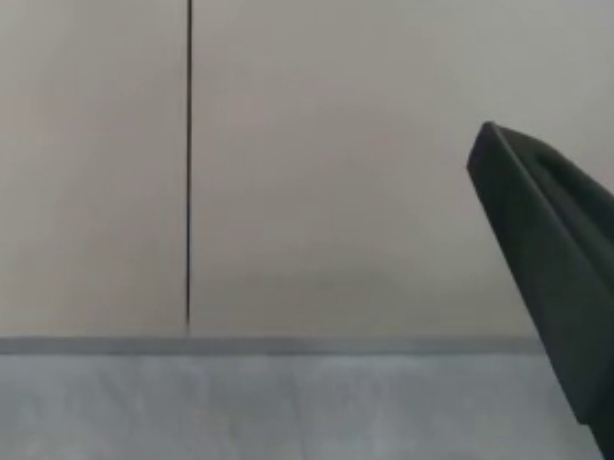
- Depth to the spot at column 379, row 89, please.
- about 49.6 centimetres
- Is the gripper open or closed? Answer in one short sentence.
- It can't be told, because only one finger is in view.
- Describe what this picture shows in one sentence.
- A dark gripper finger juts in from the right in front of plain beige panels split by a narrow vertical gap, with a grey strip and a lighter grey surface below them.
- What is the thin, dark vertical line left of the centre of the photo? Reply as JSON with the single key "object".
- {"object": "gap between two panels"}
